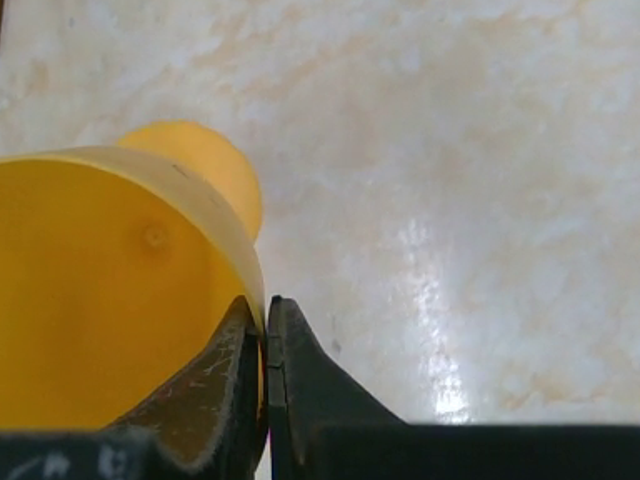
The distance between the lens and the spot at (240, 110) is 0.383 meters.
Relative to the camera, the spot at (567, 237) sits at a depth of 0.387 meters.
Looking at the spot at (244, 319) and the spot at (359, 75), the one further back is the spot at (359, 75).
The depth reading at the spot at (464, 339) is 0.382 meters.
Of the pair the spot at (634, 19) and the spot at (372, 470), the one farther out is the spot at (634, 19).
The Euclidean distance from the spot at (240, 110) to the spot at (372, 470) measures 0.364 meters.
